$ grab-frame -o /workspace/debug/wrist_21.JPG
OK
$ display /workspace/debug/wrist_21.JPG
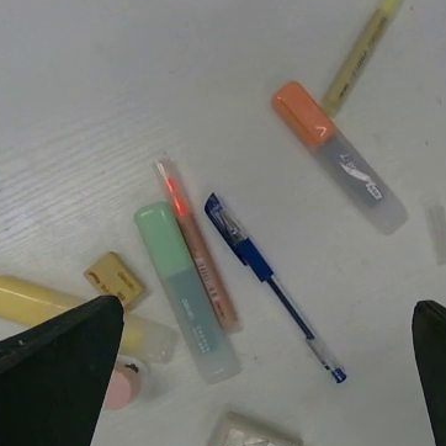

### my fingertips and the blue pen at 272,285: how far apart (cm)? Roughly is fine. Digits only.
16

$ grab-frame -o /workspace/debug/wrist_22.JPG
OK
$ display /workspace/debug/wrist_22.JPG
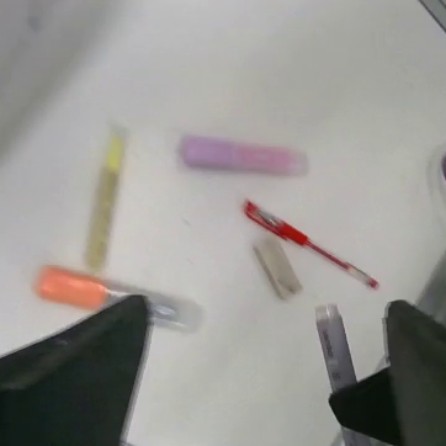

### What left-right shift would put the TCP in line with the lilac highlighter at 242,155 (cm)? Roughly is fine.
left: 3

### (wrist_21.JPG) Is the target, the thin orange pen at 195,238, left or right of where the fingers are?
left

